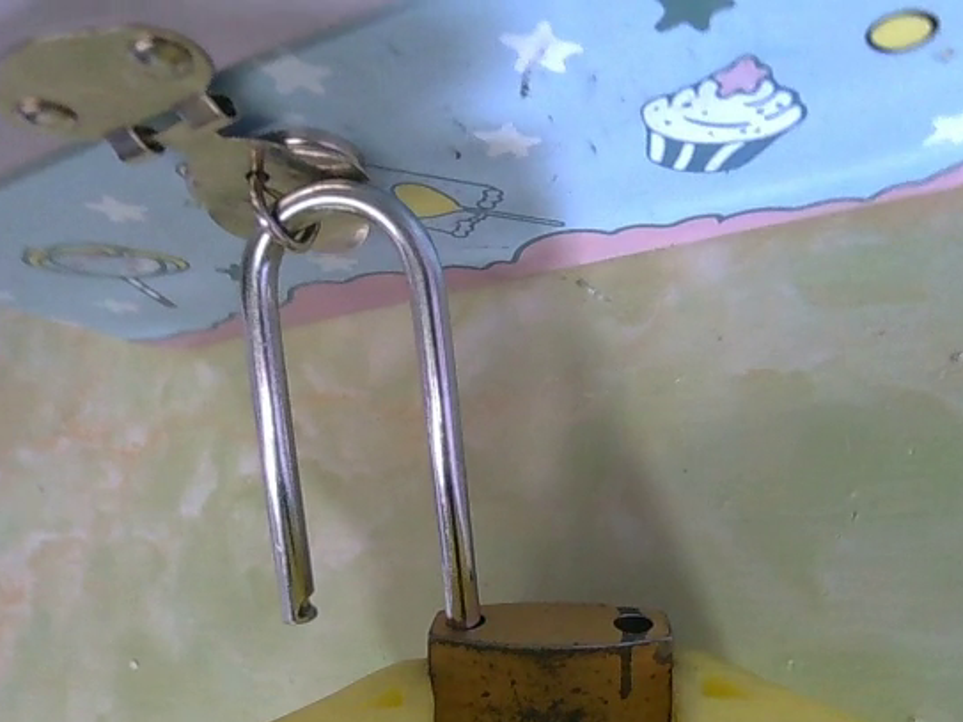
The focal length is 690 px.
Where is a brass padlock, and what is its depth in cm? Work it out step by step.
Pixel: (550, 692)
Endpoints: (435, 719), (669, 719)
Apparent size = 669 - 435 = 234 px
True size: about 2.5 cm
Distance = focal length * true size / apparent size = 690 * 2.5 / 234 = 7.4 cm
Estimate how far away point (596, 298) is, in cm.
10.9
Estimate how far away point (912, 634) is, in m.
0.08
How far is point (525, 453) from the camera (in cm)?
11.0
